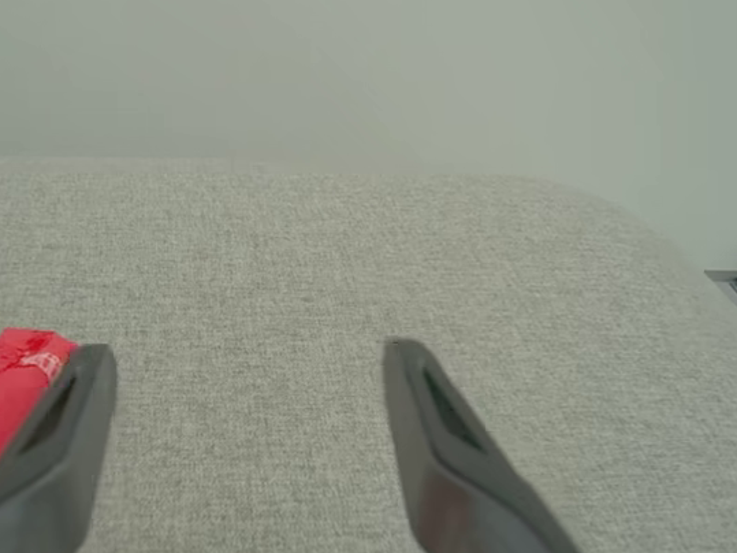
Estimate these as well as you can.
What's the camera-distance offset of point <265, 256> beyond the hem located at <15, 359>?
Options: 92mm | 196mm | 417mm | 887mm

92mm

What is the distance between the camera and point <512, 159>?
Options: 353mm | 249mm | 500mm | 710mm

710mm

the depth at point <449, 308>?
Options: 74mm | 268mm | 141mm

268mm

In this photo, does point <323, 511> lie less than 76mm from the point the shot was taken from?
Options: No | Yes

No

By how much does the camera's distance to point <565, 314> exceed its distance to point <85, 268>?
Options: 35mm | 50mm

50mm

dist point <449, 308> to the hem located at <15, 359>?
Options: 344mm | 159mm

159mm

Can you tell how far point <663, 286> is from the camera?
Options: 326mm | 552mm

326mm

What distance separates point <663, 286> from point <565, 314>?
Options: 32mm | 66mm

66mm

